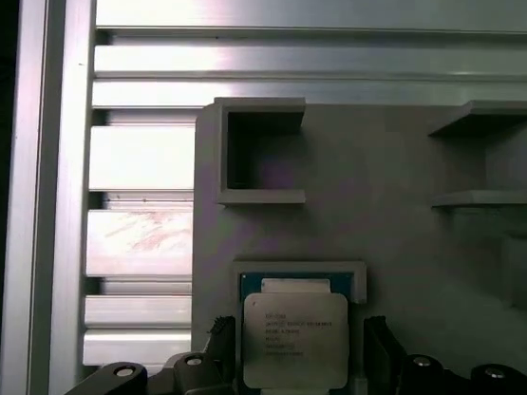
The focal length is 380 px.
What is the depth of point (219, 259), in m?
0.169
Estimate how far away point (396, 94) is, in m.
0.184
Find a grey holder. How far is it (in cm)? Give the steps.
Pixel: (509, 139)
Endpoints: (494, 102), (497, 204)
Span in the image = √((497 - 494)² + (204 - 102)²) = 102 px
True span ≈ 3.8 cm
Distance = focal length · true span / span in the image = 380 · 3.8 / 102 = 14.2 cm
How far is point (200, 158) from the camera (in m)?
0.174
